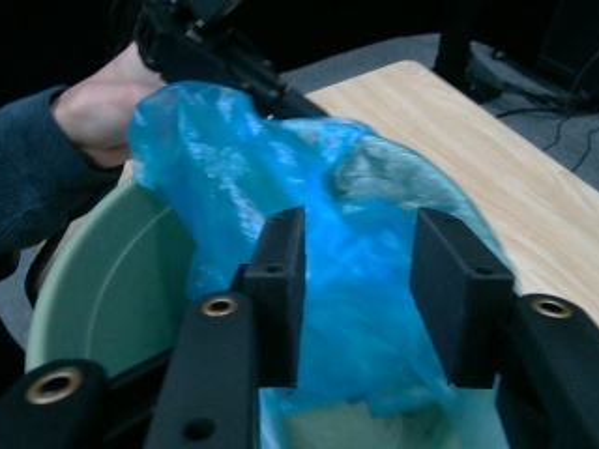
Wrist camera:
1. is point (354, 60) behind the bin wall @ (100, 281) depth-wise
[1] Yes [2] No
1
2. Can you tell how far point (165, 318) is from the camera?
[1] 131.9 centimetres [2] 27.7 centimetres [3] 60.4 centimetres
2
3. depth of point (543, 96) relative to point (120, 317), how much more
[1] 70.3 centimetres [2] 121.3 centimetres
2
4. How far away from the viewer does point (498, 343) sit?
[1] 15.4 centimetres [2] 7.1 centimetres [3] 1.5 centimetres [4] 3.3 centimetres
2
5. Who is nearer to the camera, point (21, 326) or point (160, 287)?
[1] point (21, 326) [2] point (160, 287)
2
